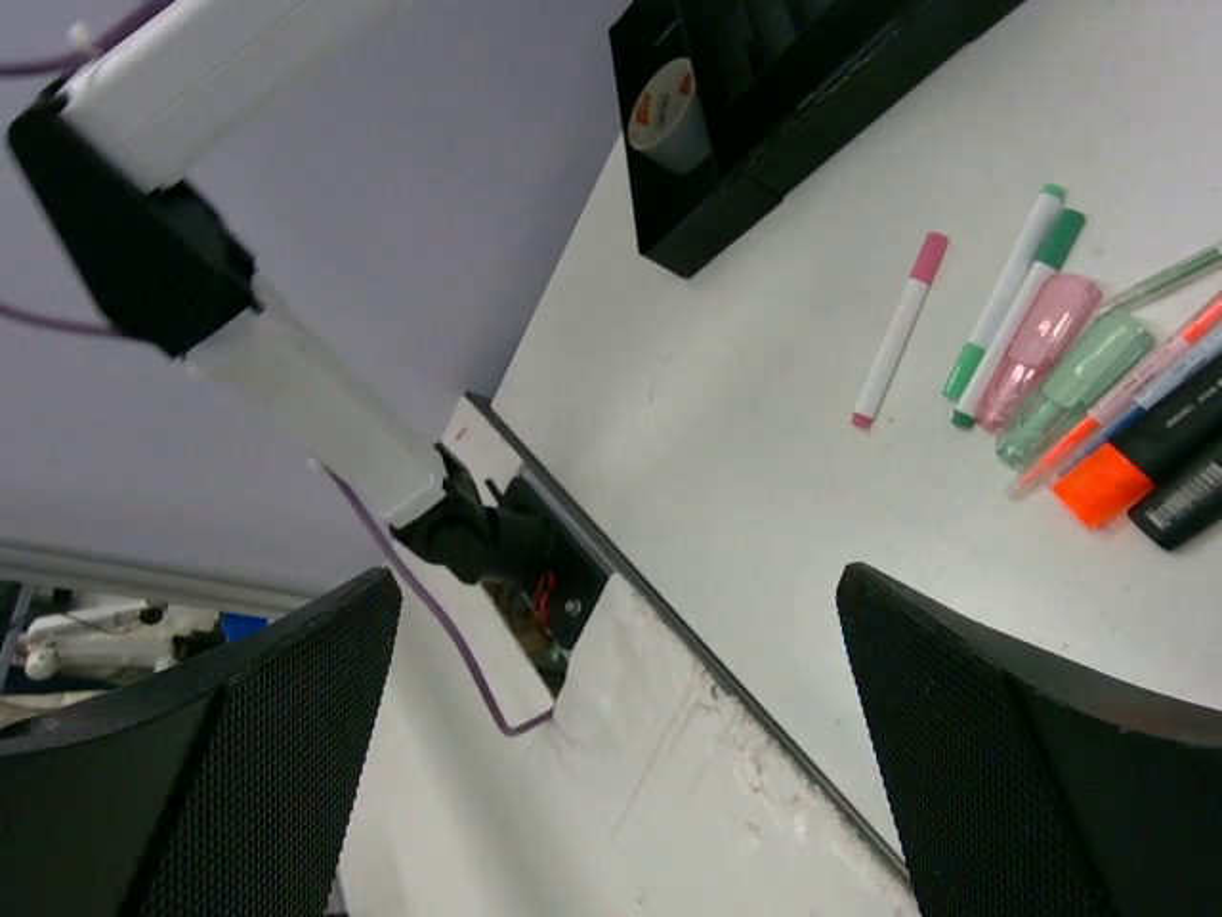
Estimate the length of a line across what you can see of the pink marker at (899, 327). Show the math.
Physical size ≈ 12.3 cm
Opposite edges: (858, 427), (940, 233)
Apparent size = √((940 − 858)² + (427 − 233)²) = 211 px
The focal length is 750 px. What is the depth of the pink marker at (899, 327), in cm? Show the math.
Distance from the camera = focal length × physical size / apparent size = 750 × 12.3 / 211 = 43.7 cm
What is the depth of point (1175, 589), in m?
0.310
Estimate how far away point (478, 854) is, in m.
0.630
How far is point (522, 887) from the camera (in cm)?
57.6
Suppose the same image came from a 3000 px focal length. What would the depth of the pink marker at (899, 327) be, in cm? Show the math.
Distance from the camera = focal length × physical size / apparent size = 3000 × 12.3 / 211 = 174.9 cm
